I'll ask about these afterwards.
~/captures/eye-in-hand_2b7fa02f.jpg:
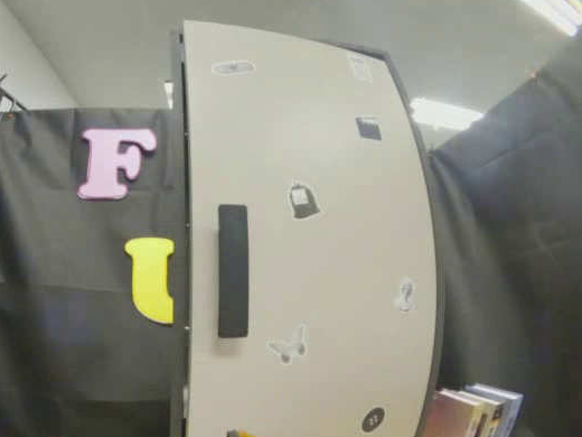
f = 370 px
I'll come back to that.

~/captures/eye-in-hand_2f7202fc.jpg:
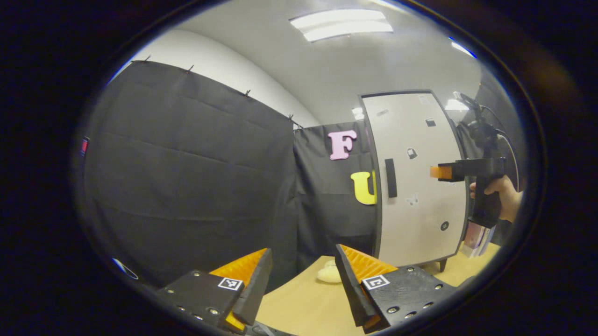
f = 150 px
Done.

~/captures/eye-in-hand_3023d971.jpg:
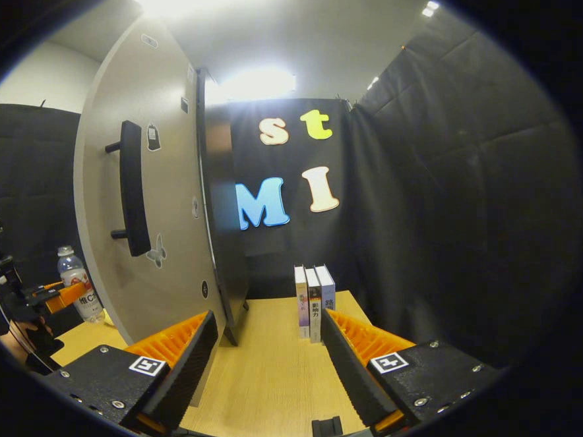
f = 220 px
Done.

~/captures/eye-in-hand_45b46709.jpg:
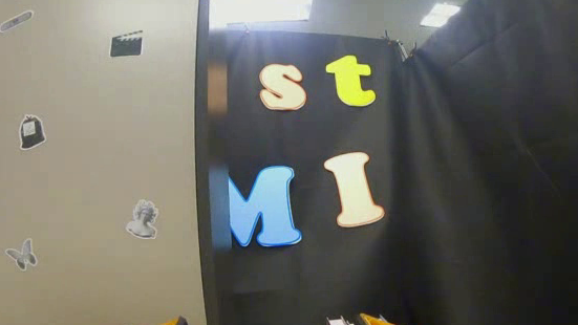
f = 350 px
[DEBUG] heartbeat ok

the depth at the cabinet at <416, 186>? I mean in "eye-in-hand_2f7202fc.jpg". 41.8 cm.
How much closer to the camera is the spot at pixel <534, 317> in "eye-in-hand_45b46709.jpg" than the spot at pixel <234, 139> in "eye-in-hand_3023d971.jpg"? 57.3 cm.
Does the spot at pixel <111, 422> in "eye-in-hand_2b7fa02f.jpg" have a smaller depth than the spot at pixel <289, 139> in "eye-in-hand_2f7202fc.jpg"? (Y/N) Y.
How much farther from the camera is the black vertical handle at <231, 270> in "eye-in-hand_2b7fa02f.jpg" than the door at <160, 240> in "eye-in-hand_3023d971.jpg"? 5.2 cm.
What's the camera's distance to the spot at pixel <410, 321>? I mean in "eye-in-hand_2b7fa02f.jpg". 36.5 cm.
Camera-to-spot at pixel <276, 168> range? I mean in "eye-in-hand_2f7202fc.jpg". 132.6 cm.
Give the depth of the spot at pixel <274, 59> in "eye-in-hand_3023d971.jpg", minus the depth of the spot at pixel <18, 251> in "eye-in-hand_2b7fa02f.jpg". 79.8 cm.
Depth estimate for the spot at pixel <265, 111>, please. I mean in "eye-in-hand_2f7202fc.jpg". 135.9 cm.
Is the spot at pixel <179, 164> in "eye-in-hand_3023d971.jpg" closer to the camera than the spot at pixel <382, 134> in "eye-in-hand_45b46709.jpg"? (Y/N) Y.
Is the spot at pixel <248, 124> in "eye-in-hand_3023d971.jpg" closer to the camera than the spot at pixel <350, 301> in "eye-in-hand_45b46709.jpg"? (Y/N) N.
